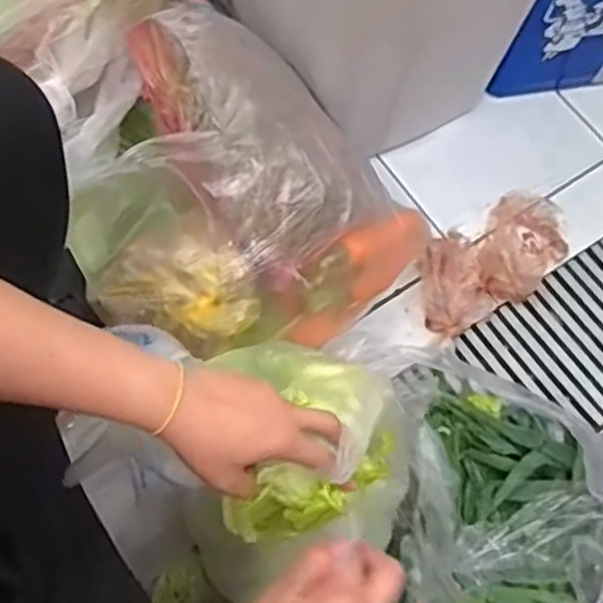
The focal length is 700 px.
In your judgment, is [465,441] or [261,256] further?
[465,441]

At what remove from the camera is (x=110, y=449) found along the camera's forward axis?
63.0cm

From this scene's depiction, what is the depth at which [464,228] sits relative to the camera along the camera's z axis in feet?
3.333

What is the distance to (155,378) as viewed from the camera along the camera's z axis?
0.474 metres

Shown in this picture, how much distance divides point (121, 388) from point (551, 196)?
0.776 metres

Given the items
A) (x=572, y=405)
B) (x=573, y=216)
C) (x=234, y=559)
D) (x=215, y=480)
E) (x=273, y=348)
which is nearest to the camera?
(x=215, y=480)

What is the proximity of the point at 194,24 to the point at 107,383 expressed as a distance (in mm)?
474

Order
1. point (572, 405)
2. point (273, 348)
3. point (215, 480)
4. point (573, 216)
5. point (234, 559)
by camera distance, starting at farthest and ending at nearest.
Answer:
1. point (573, 216)
2. point (572, 405)
3. point (234, 559)
4. point (273, 348)
5. point (215, 480)

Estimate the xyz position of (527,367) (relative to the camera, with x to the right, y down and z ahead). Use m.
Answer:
(0.296, 0.087, 0.939)

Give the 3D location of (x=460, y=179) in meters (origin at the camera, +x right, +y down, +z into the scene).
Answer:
(0.233, -0.179, 1.053)

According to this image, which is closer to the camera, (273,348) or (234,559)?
(273,348)

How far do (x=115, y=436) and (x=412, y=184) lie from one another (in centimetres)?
60.4

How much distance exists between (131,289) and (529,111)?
67.5 cm

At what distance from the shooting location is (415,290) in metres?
0.967

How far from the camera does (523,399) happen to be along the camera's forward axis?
0.855m

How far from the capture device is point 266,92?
734mm

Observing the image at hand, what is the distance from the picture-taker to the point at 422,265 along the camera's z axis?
977mm

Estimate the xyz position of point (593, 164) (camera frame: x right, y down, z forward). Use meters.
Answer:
(0.428, -0.201, 1.056)

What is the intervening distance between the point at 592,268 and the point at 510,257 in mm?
131

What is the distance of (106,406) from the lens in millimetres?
460

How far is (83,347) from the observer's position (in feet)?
1.476

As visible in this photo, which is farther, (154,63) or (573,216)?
(573,216)

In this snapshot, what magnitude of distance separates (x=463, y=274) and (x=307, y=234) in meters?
0.282
